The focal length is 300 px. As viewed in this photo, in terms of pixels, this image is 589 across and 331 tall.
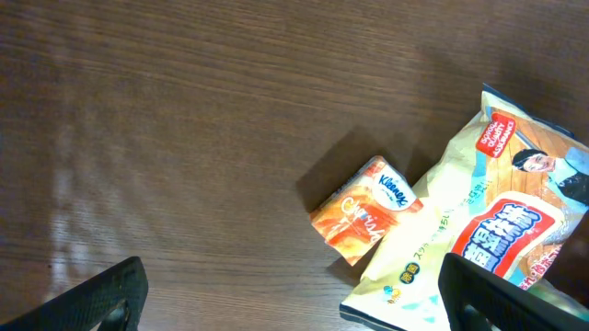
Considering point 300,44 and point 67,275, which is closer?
point 300,44

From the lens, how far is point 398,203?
0.741 feet

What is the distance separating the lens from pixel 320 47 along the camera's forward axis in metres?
0.231

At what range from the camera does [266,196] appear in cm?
25.3

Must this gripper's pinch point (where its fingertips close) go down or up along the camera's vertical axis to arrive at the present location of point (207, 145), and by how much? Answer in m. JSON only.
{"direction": "up", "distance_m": 0.050}

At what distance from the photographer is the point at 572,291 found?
0.939 ft

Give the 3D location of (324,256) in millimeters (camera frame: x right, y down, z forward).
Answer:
(26, 80, 267)

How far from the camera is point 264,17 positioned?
0.737 feet

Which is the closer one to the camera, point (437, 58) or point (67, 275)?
point (437, 58)

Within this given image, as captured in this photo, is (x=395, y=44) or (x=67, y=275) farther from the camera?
(x=67, y=275)

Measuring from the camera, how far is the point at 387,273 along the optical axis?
0.250 meters

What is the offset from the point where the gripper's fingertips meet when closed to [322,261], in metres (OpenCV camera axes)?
(0.025, 0.052, 0.172)

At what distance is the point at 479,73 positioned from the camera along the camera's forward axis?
24.1cm

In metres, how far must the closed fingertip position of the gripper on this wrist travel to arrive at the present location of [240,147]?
0.162

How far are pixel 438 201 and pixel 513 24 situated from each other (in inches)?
6.03

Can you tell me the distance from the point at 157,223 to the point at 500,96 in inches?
10.99

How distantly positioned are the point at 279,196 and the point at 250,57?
0.114 metres

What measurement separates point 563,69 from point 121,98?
0.357 metres

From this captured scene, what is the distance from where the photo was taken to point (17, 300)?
260 mm

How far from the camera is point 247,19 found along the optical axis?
0.224m

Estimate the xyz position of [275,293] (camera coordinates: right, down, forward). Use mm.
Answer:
(-18, 117, 271)

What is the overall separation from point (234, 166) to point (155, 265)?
0.113 m

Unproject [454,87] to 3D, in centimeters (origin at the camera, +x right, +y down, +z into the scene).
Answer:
(13.0, -6.4, 24.2)

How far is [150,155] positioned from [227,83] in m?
0.086

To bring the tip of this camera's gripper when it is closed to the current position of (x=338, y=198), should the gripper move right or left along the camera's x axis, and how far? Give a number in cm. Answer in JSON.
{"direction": "right", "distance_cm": 3.4}
